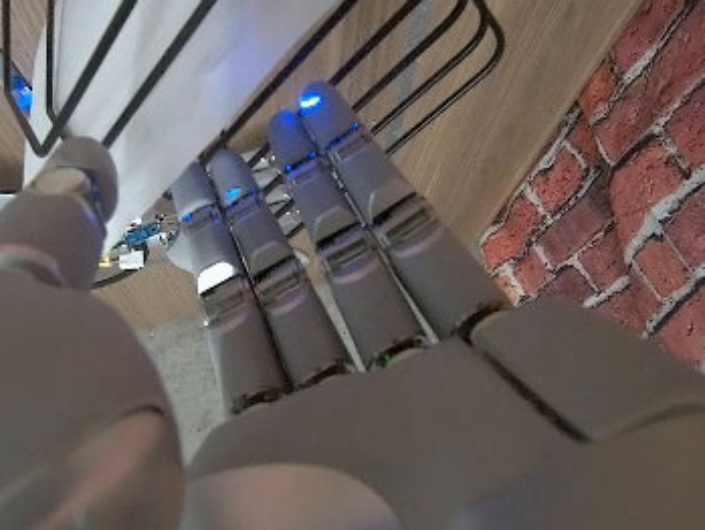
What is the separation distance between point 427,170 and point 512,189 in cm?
20.1

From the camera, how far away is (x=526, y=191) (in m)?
0.80

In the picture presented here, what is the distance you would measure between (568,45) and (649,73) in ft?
0.28

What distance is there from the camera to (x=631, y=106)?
0.55 m

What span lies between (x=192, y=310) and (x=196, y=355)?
85 millimetres

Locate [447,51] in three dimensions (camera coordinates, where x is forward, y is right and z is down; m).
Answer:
(0.483, 0.096, -0.205)

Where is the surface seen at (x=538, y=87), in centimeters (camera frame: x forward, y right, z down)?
(58.0, 22.4, -20.0)

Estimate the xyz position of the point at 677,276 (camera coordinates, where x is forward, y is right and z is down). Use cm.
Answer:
(53.3, 35.1, 1.1)

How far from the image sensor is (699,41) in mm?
475

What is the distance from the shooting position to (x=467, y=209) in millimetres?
794

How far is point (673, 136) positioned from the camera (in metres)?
0.50

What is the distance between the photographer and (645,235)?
0.56m

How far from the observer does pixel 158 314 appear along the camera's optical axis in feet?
2.49

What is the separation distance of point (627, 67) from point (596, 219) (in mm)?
194

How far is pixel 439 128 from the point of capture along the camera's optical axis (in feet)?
1.93

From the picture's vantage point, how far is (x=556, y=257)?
778mm

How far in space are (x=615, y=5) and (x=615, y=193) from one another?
19.2 centimetres
